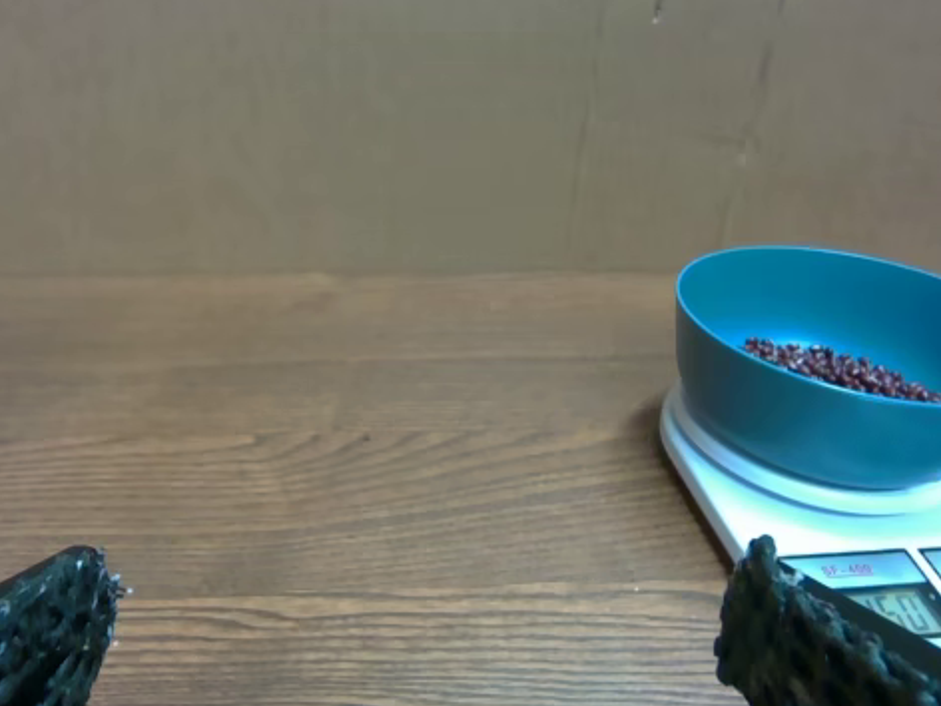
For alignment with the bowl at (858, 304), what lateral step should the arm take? Should be 10.1 in to the right.
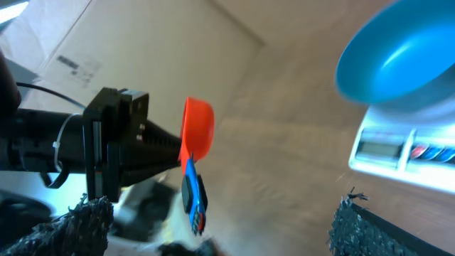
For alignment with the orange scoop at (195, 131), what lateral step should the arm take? Should be 1.1 in to the left.
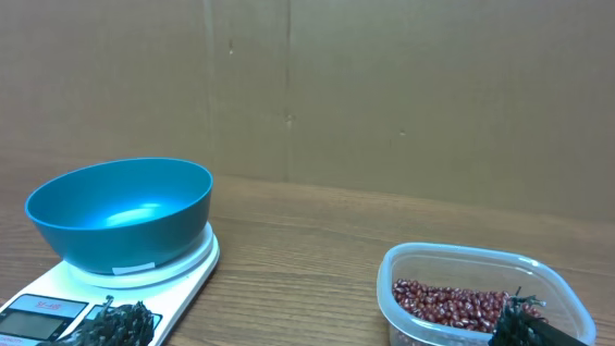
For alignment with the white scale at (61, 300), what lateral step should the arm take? Should be 9.6 in to the left.
